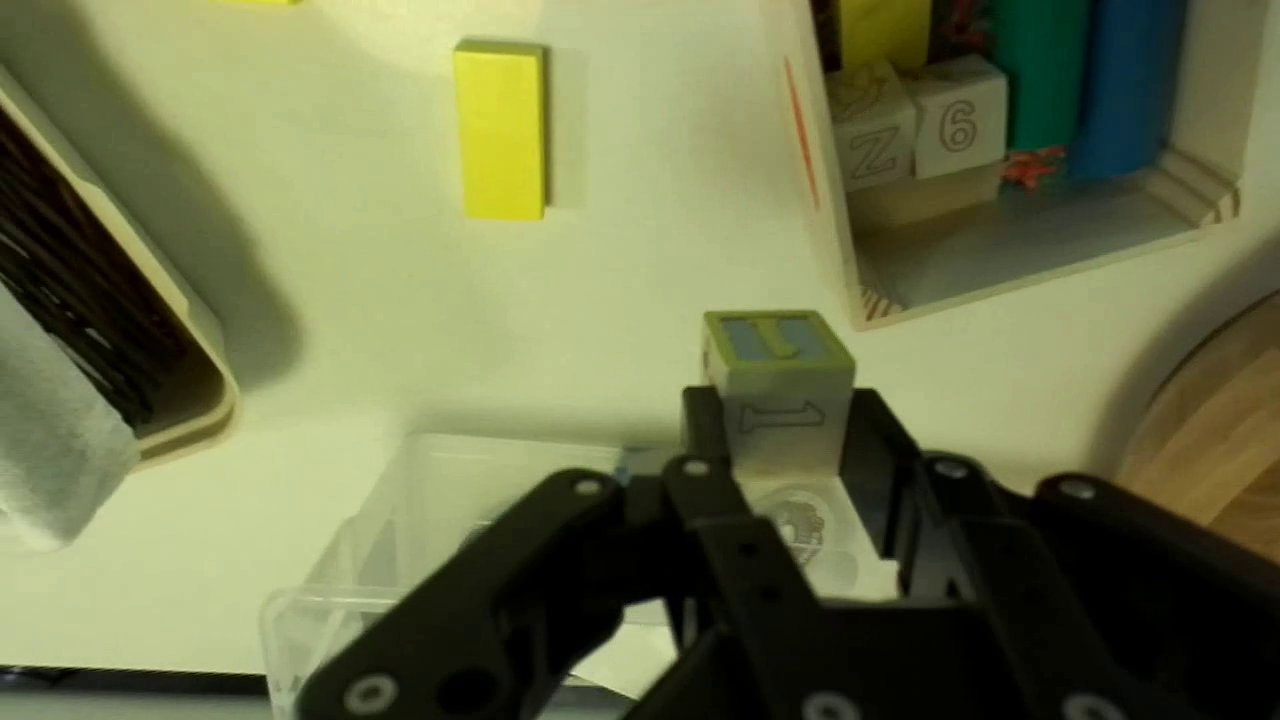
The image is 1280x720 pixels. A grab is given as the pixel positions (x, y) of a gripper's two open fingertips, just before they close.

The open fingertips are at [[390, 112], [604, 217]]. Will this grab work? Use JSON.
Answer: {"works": true}

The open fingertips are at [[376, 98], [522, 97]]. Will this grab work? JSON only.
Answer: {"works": false, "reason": "finger_hits_object"}

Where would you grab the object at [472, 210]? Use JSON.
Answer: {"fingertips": [[432, 127], [575, 132]]}

